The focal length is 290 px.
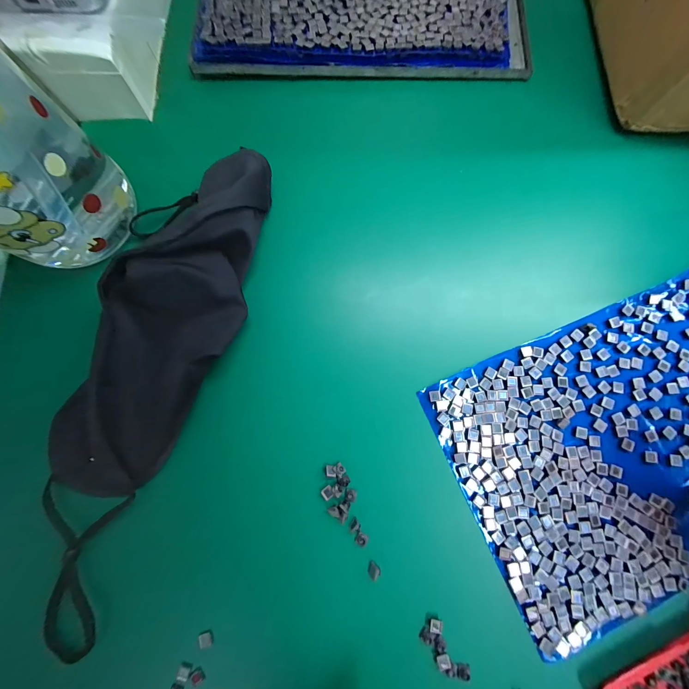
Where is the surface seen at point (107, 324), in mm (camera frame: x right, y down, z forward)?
(-122, -10, 149)

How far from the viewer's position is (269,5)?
213 millimetres

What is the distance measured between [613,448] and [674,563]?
6.2 cm

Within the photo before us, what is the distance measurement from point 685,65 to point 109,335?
1.155ft

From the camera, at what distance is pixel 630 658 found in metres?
0.15

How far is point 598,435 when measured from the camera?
0.546ft

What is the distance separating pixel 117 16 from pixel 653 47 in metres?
0.33

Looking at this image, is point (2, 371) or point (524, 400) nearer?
point (524, 400)

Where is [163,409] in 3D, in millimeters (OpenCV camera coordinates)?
(-98, 35, 156)

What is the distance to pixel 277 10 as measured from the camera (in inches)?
8.37

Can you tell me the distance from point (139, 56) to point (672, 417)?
1.345ft

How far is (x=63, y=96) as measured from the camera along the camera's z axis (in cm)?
19.0

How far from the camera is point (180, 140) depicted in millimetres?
216

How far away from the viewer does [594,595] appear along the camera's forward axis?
15.1 centimetres

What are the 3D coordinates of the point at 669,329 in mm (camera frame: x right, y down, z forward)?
(201, -9, 178)

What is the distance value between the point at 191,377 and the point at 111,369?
3.6 cm

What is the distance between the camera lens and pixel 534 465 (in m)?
0.16

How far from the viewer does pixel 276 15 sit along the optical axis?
0.696ft

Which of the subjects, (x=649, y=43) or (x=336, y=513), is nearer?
(x=336, y=513)

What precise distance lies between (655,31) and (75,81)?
36.0 cm
